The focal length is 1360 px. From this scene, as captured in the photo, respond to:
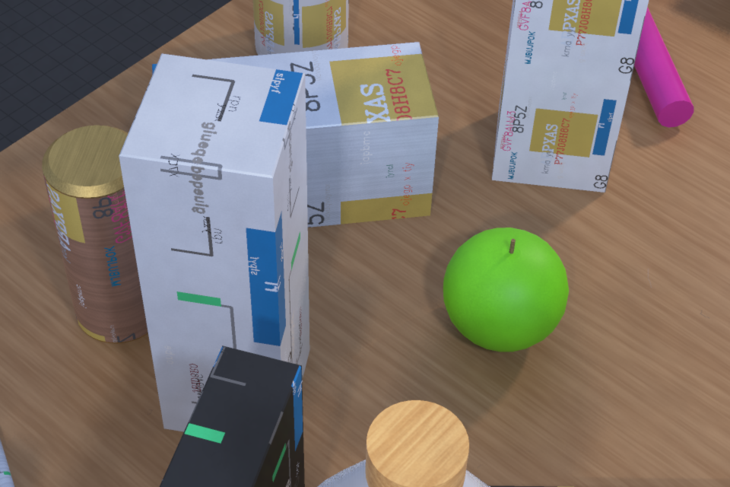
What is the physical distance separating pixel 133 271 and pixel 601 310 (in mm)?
282

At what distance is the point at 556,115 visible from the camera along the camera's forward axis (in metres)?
0.844

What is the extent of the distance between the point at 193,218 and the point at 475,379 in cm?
23.9

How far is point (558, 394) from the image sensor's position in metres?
0.786

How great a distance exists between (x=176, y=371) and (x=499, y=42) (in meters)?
0.394

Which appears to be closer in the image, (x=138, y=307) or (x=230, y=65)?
(x=230, y=65)

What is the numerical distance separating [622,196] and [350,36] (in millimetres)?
235

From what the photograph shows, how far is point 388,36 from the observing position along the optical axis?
0.987 metres

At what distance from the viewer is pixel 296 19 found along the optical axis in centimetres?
91.3

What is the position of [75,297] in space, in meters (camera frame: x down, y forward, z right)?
(0.031, 0.779, -0.165)

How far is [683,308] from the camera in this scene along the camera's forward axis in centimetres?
82.9

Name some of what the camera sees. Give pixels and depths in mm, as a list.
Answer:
- can (96, 232): 723 mm

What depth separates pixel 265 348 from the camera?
0.689 m

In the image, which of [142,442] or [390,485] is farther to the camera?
[142,442]

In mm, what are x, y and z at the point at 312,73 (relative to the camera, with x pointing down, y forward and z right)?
(-103, 828, -32)

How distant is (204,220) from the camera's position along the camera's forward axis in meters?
0.622

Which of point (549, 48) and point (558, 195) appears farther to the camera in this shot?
point (558, 195)

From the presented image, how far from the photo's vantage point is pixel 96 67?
223.0 cm
